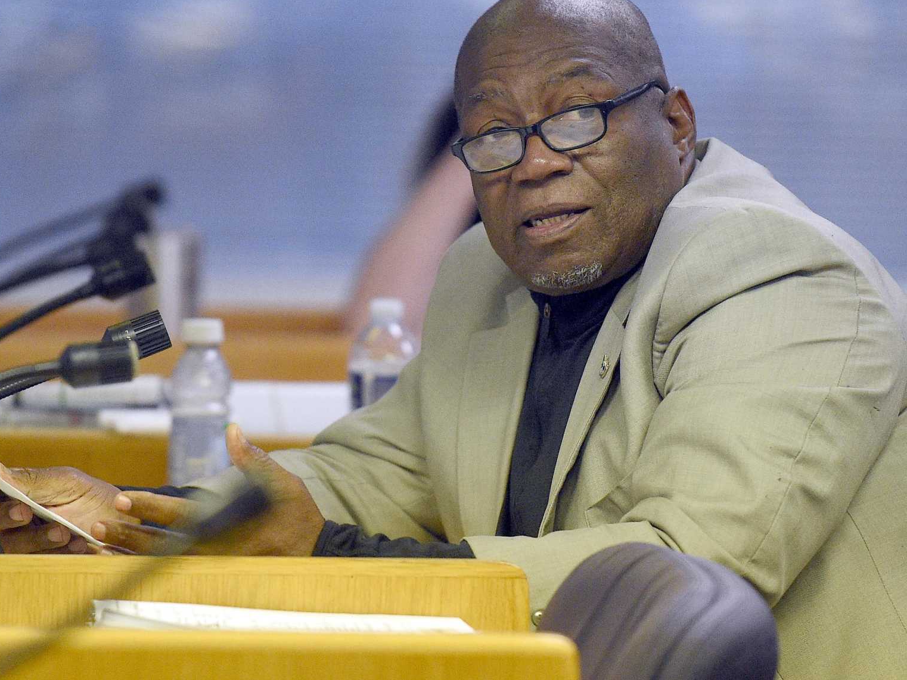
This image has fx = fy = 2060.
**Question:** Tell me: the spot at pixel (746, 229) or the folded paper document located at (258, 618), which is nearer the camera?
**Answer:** The folded paper document located at (258, 618).

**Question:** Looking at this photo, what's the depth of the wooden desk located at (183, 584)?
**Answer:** 1.40 metres.

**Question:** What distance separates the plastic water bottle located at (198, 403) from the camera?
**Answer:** 2.25 metres.

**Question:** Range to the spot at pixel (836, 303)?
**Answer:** 1.64 metres.

